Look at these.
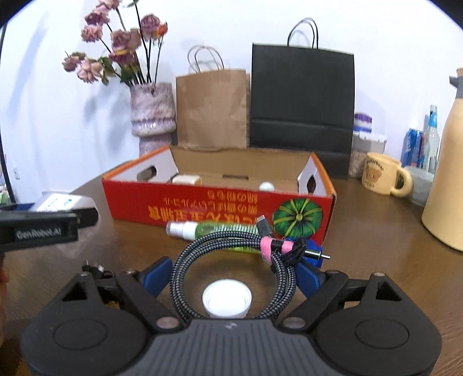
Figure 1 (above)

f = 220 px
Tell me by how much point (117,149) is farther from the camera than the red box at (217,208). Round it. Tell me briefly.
45 centimetres, approximately.
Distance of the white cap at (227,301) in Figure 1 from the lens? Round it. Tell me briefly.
The white cap at (227,301) in Figure 1 sits about 17 centimetres away.
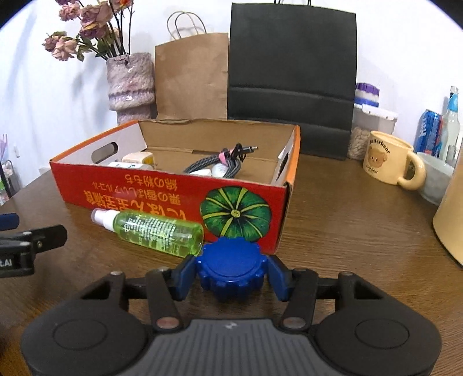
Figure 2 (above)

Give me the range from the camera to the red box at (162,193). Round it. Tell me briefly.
Somewhere near 18 centimetres.
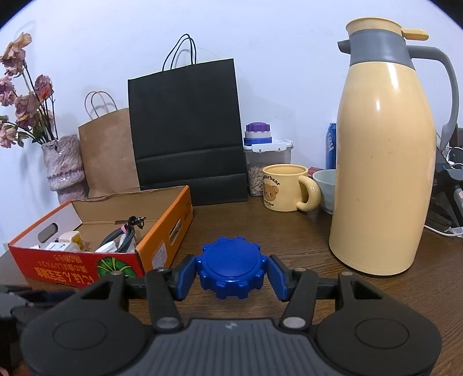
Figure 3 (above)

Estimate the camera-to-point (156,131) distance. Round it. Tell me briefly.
It's 44 centimetres away.
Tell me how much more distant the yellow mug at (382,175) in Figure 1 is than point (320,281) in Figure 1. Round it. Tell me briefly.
Around 30 centimetres, I think.
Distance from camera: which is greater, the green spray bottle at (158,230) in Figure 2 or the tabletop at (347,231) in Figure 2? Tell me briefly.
The tabletop, by depth.
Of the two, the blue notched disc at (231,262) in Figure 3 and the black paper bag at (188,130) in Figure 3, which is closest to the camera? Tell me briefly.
The blue notched disc is closest.
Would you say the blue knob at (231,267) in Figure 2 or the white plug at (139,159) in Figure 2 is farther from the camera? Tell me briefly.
The farther one is the white plug.
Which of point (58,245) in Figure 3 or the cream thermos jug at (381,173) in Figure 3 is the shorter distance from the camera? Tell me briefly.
The cream thermos jug at (381,173) in Figure 3 is the nearer one.
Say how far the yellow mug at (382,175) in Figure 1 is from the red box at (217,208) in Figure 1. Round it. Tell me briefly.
My estimate is 39 centimetres.
